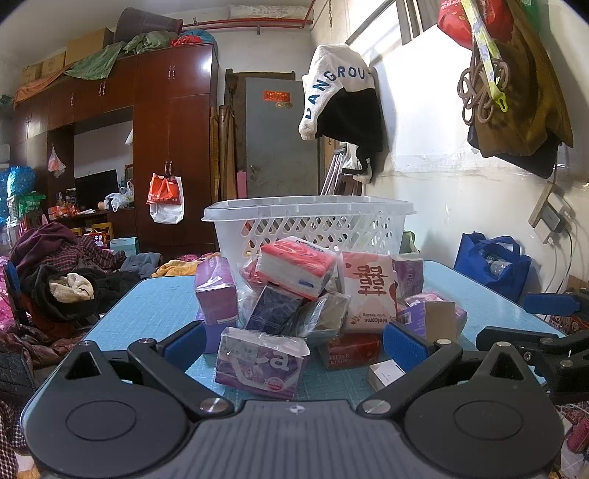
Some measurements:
Question: Does the blue cutting mat at pixel [155, 295] lie beyond 20 centimeters of the camera? (yes/no)
Answer: Yes

Question: Does the purple wrapped pack at pixel [258, 363] lie beyond 10 centimeters of the camera? (yes/no)
Answer: Yes

Question: Does the red-and-white tissue pack at pixel [295, 265] lie beyond 30 centimeters of the camera? (yes/no)
Answer: No

Question: Does the white lattice basket at pixel [309, 221] lie beyond 44 centimeters of the camera? (yes/no)
Answer: No

